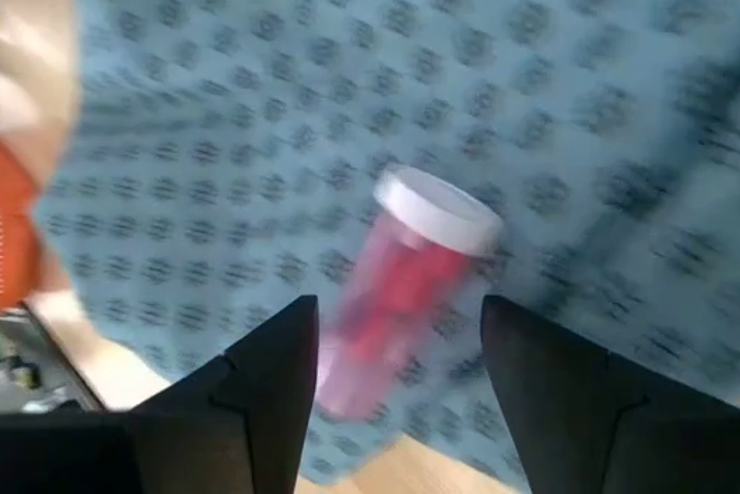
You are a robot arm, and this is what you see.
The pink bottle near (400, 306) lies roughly 4 millimeters from the fingertips.
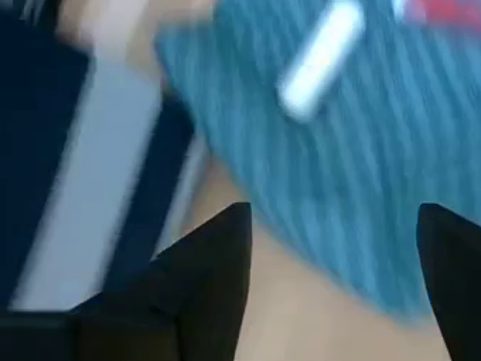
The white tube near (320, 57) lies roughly 211 millimeters from the fingertips.
